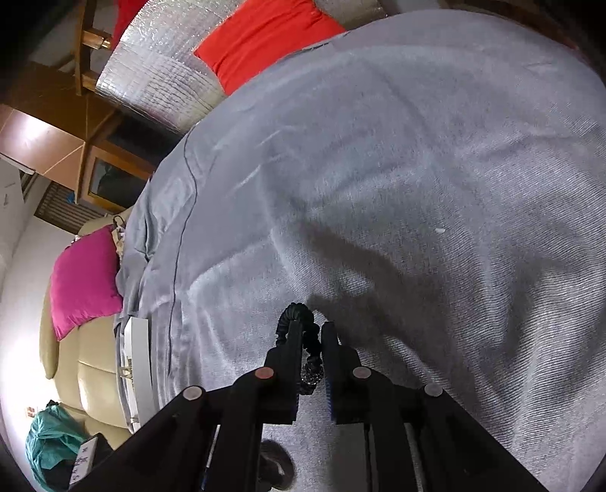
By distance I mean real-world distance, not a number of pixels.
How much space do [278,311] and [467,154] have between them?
0.184 metres

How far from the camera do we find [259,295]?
0.198m

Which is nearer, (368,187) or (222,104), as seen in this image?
(368,187)

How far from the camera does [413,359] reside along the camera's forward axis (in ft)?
0.350

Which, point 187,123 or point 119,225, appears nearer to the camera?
point 119,225

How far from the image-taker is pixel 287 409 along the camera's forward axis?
6.9 centimetres

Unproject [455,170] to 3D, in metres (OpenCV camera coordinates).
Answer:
(0.098, -0.064, 0.122)

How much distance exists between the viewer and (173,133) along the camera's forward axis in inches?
31.29

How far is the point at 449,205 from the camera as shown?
0.121 m

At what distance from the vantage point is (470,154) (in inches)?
4.59

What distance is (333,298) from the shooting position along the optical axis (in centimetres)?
14.8

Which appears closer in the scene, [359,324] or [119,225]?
[359,324]

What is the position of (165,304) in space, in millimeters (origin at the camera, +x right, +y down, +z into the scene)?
(-262, 70, 370)

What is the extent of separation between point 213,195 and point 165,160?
15.43 inches

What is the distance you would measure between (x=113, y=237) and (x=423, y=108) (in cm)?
98.7

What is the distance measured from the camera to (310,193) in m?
0.195

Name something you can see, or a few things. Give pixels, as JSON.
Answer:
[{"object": "red cushion", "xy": [261, 42]}]

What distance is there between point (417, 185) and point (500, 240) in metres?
0.067
